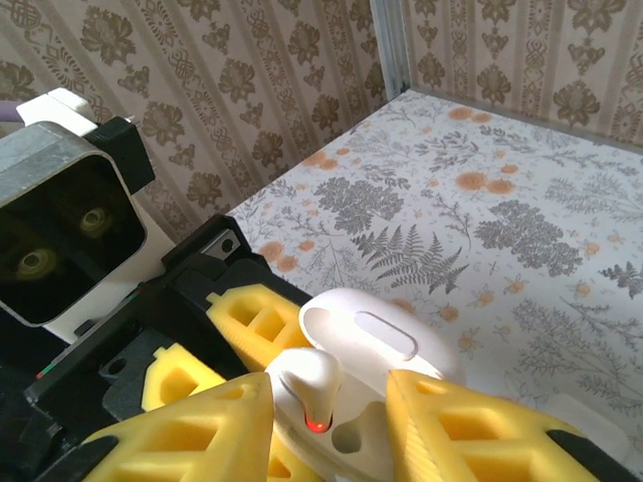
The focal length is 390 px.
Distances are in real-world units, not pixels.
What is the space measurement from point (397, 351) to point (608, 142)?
0.620 meters

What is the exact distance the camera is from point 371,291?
0.477 metres

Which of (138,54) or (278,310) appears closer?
(278,310)

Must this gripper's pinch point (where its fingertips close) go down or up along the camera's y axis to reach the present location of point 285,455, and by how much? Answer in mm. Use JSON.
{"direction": "down", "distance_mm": 19}

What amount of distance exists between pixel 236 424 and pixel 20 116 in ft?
0.417

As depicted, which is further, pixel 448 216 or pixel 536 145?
pixel 536 145

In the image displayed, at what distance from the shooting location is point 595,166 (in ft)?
1.680

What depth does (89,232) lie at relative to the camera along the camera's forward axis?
107 millimetres

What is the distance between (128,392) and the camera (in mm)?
114

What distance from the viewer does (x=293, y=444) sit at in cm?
9.3

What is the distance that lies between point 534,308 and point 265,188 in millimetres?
459

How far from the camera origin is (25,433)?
339mm

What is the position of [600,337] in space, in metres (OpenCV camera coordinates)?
(0.261, 0.092, 0.366)

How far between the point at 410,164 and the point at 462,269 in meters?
0.226

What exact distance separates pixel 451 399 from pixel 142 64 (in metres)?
0.634

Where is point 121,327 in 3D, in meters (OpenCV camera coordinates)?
(-0.069, 0.030, 0.133)

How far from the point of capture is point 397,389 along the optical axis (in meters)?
0.081

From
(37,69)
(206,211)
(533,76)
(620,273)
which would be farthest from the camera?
(206,211)

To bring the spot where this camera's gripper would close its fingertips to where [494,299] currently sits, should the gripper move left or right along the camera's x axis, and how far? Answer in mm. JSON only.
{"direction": "right", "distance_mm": 183}

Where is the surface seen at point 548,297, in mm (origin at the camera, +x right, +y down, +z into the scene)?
(234, 60, 407)

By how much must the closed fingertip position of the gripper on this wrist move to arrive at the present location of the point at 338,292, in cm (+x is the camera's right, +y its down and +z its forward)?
(0.2, -2.2, 0.9)

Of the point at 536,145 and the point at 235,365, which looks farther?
the point at 536,145

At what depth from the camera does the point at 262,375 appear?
87 millimetres

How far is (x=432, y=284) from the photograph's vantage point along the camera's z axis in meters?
0.459

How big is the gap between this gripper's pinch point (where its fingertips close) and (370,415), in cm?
1.3

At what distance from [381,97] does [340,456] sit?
0.848m

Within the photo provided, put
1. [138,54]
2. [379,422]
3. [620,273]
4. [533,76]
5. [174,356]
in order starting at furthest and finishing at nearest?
[533,76] > [138,54] > [620,273] > [174,356] > [379,422]
